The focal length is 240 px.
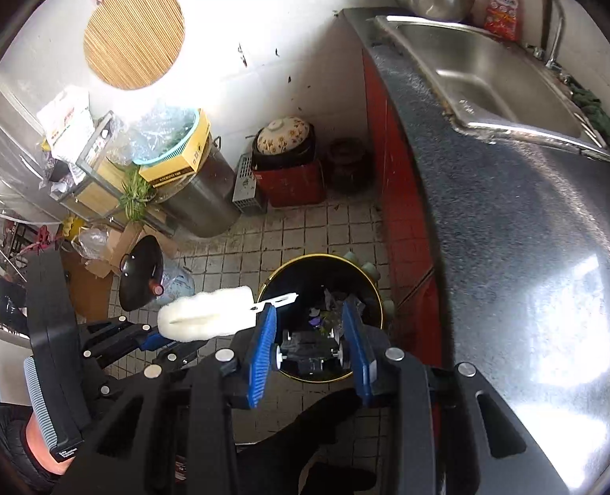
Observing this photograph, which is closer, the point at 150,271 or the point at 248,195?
the point at 150,271

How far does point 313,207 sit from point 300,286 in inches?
23.84

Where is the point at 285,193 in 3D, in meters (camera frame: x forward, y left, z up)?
(1.033, 0.083, 0.235)

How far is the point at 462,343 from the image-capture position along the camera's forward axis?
13.4 centimetres

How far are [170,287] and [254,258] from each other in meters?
0.405

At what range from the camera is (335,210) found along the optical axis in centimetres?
108.3

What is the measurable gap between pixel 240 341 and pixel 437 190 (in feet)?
0.616

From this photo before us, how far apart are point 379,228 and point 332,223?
0.205 meters

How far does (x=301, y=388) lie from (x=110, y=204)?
1215 millimetres

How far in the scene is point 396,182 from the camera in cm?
51.5

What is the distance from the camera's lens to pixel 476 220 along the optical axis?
16.3 cm

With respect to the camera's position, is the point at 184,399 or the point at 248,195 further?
the point at 248,195

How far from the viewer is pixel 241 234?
3.755 ft

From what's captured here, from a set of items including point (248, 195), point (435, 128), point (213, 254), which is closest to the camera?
point (435, 128)

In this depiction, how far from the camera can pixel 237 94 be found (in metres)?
0.822

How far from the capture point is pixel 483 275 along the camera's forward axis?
146mm

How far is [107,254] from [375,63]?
54.35 inches

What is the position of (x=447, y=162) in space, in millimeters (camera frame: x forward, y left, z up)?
(189, -132, 80)

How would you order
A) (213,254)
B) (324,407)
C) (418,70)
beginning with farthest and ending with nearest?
(213,254) > (324,407) > (418,70)

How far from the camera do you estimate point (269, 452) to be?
1.137 feet

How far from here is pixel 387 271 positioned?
916 millimetres

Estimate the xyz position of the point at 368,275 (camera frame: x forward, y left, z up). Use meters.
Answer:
(0.429, -0.115, -0.052)
